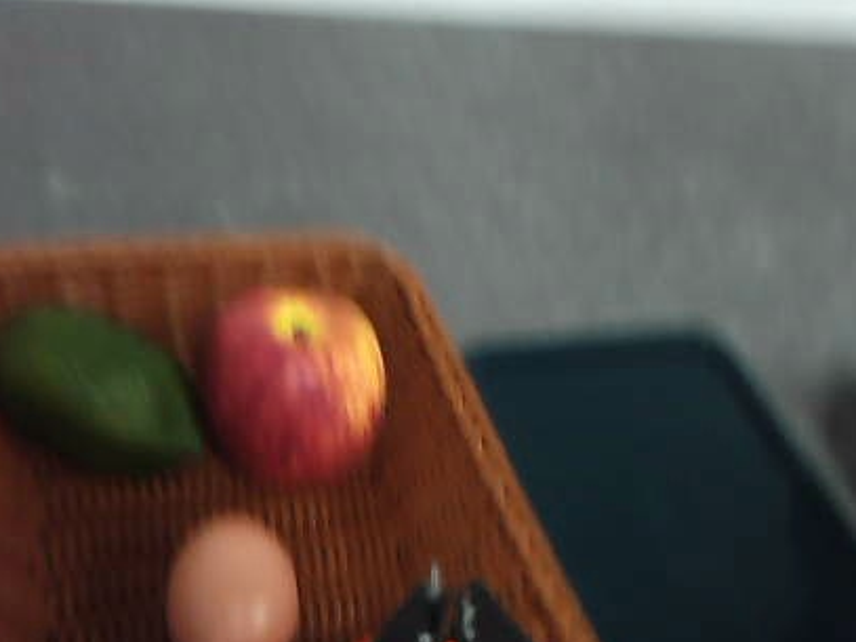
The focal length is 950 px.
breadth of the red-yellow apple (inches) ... 2.7
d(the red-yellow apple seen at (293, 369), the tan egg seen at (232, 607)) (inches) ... 3.4
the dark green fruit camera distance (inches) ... 13.4
